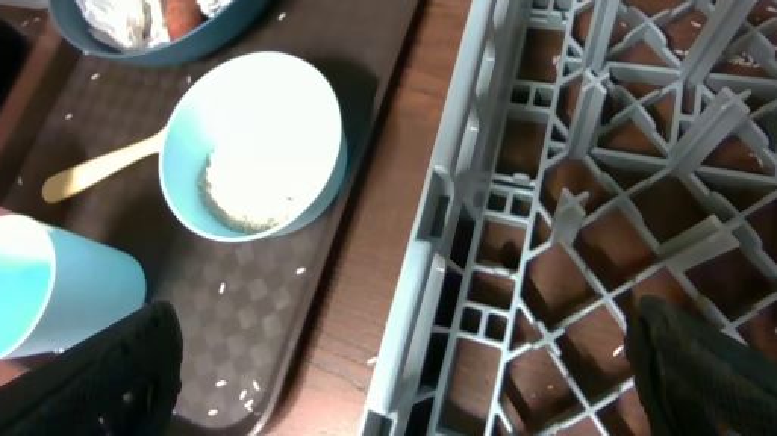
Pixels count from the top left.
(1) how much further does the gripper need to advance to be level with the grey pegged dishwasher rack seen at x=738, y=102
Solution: 11.0 centimeters
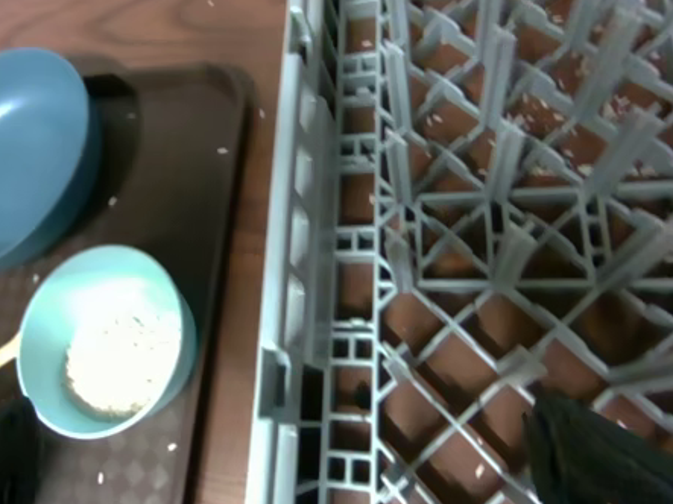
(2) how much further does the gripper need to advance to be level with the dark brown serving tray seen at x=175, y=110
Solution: 34.8 centimeters
